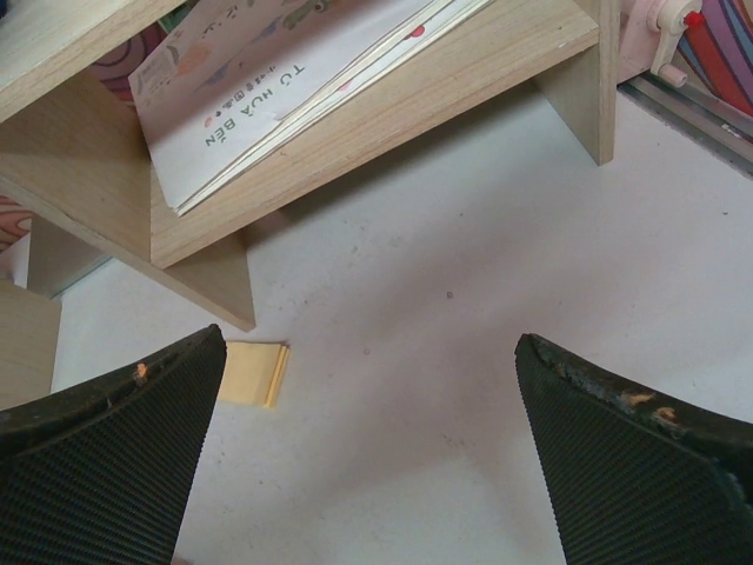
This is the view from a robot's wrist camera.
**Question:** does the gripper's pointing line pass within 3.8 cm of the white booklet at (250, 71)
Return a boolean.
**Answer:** False

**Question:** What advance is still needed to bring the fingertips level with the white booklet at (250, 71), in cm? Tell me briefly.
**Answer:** The approach depth from the fingertips to the white booklet at (250, 71) is about 24.3 cm.

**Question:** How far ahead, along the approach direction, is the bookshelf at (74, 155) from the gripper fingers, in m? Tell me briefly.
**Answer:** Along the tool axis, the bookshelf at (74, 155) sits beyond the tool tip by 0.163 m.

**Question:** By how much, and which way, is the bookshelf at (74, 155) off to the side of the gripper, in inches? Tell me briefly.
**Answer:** Relative to the jaws, the side-to-side position of the bookshelf at (74, 155) is 7.4 in left.

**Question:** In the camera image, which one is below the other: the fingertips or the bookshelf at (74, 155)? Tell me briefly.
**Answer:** The fingertips appear below the bookshelf at (74, 155) in the camera image.

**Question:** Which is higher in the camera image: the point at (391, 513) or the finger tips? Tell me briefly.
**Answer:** The finger tips are higher in the camera image.

